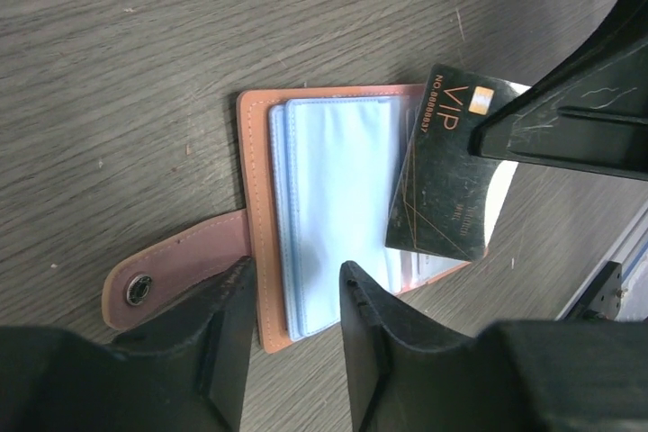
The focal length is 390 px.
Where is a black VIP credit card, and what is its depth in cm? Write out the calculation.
Location: (441, 200)
Edge pixels: (434, 253), (483, 77)
Size in the image = √((483 - 434)² + (253 - 77)²) = 183 px
True size ≈ 8.2 cm
Distance = focal length × true size / size in the image = 390 × 8.2 / 183 = 17.5 cm
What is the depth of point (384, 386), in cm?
6.7
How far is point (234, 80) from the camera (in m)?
0.135
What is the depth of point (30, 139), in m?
0.104
